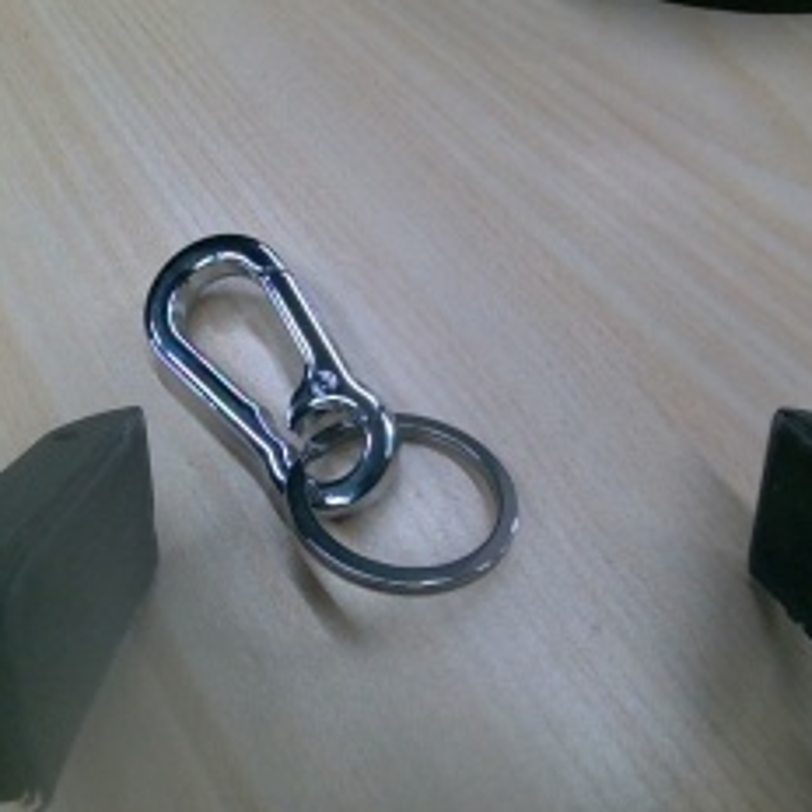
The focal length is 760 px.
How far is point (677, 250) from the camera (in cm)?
12.8
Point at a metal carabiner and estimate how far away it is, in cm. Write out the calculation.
Pixel: (334, 400)
Opposite edges: (223, 414), (326, 337)
Apparent span = √((326 - 223)² + (414 - 337)²) = 129 px
Real span ≈ 1.9 cm
Depth = focal length × real span / apparent span = 760 × 1.9 / 129 = 11.2 cm
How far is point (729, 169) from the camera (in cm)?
13.7
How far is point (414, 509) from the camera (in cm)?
10.6
